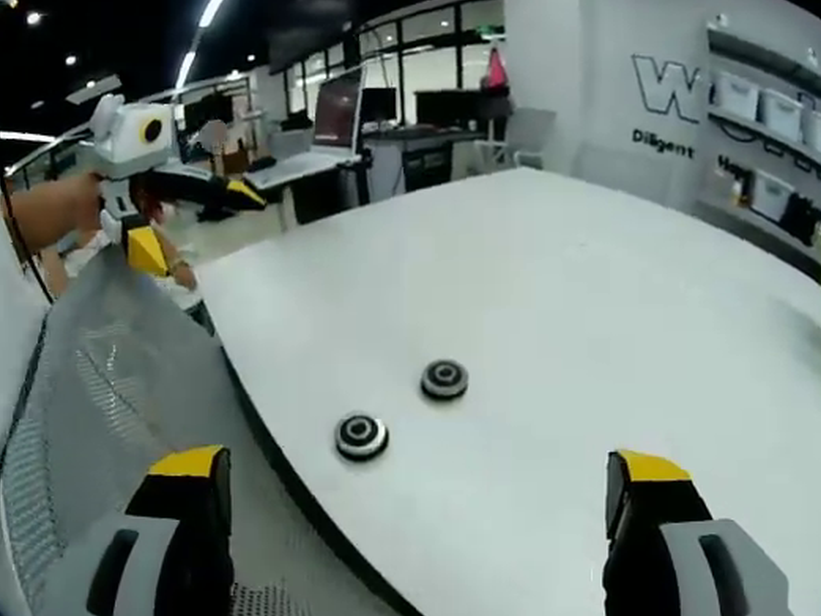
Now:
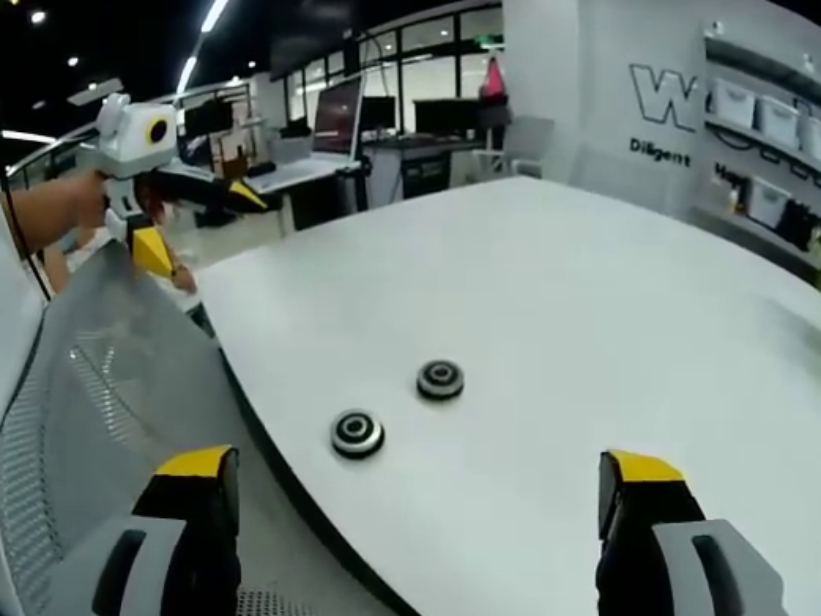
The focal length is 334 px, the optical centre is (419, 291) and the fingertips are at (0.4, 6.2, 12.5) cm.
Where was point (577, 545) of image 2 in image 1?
[585, 546]
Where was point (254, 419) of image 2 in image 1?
[256, 419]
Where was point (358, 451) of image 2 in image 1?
[362, 453]
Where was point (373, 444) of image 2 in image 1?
[377, 447]
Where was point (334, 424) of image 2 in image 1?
[338, 426]
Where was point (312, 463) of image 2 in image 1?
[316, 465]
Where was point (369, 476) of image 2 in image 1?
[373, 478]
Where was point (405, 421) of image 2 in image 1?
[410, 422]
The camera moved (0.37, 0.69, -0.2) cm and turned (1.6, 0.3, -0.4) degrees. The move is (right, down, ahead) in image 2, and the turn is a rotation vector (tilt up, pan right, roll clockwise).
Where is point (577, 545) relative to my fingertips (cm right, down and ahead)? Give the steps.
In image 1: (585, 546)
Lens distortion: too large to triangulate
Depth by eye ≈ 16.3 cm
Right of the camera ≈ 11.0 cm
Down from the camera ≈ 17.8 cm
From the fingertips = (right, down, depth) - fingertips = (11.0, 17.8, 16.3) - (0.4, 6.2, 12.5) = (10.6, 11.6, 3.8) cm
If I closed now, would that point be between the fingertips? no
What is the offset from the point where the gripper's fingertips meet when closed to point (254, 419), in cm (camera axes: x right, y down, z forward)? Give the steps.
In image 1: (256, 419)
Lens distortion: too large to triangulate
Depth by eye ≈ 30.1 cm
Right of the camera ≈ -17.3 cm
Down from the camera ≈ 13.5 cm
From the fingertips = (right, down, depth) - fingertips = (-17.3, 13.5, 30.1) - (0.4, 6.2, 12.5) = (-17.7, 7.3, 17.6) cm
If I closed now, would that point be between the fingertips? no
